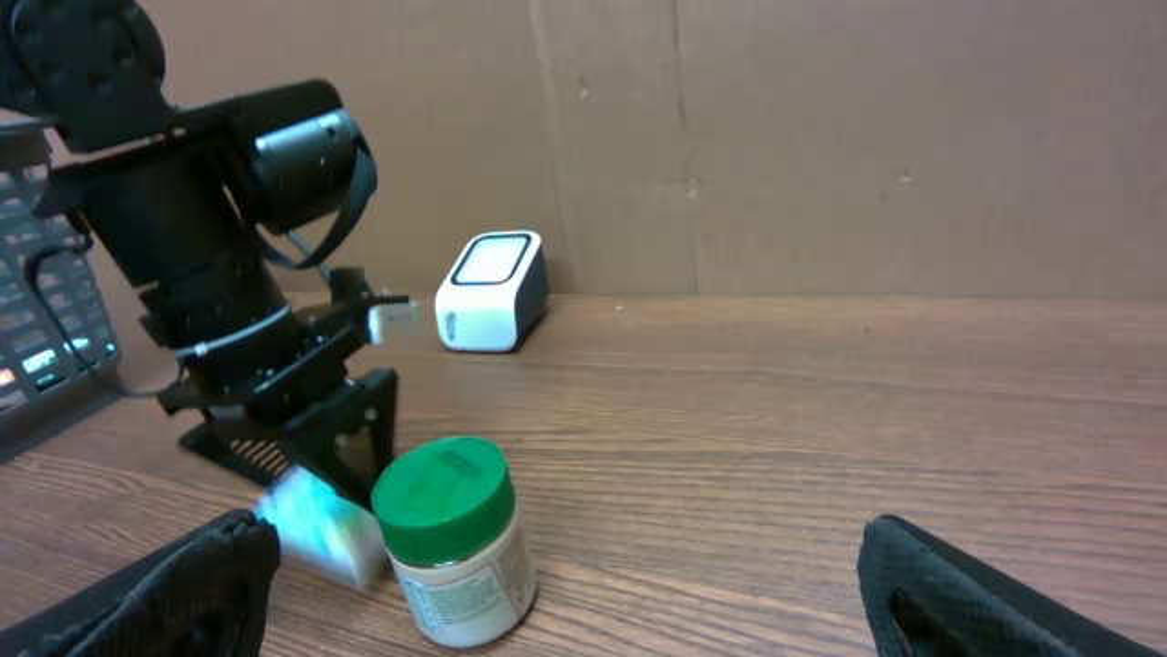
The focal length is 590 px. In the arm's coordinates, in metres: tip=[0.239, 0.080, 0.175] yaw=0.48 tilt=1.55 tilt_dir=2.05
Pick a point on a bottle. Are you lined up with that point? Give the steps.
Bottle: at (444, 493)
Where the gripper would land if lowered straight down: below the image
Gap right in the image ≈ -0.080 m
Gap up in the image ≈ 0.143 m
Image right, in the arm's axes = (cos(yaw), sin(yaw)) = (cos(0.48), sin(0.48)) = (0.887, 0.462)
Image up, in the arm's axes = (-sin(yaw), cos(yaw)) = (-0.462, 0.887)
Move = gap right × image right + gap up × image up = -0.080 × (0.887, 0.462) + 0.143 × (-0.462, 0.887) = (-0.137, 0.090) m
New position = tip + move = (0.239, 0.080) + (-0.137, 0.090) = (0.102, 0.170) m
Distance to move = √((-0.137)² + 0.090²) = 0.164 m
Lined up (within 0.02 m)? 0.164 ≥ 0.02, so no
